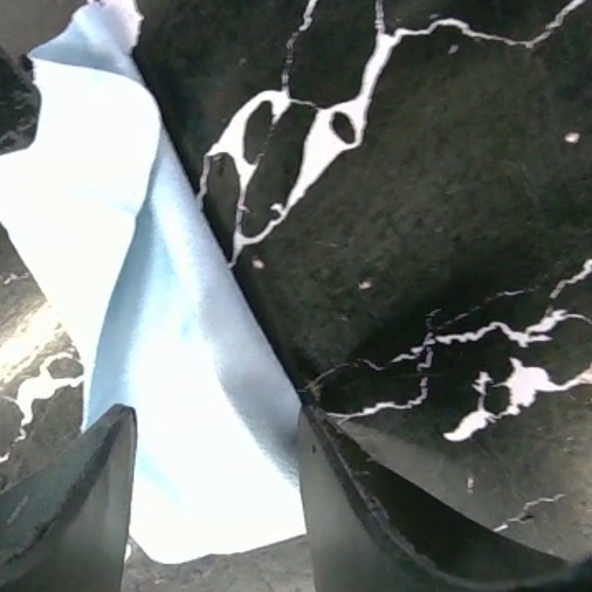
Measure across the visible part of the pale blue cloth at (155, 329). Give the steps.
Physical size ≈ 13.7 cm
Edges: (35, 50), (250, 548)
Size in pixels = √((250 − 35)² + (548 − 50)²) = 542 px
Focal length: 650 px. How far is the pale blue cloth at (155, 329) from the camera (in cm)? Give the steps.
Distance = focal length × physical size ÷ size in pixels = 650 × 13.7 ÷ 542 = 16.4 cm
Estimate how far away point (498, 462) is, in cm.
14.7
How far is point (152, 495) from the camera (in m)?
0.17
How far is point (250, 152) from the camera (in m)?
0.15
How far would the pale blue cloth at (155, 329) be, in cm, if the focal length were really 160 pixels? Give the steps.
Distance = focal length × physical size ÷ size in pixels = 160 × 13.7 ÷ 542 = 4.0 cm
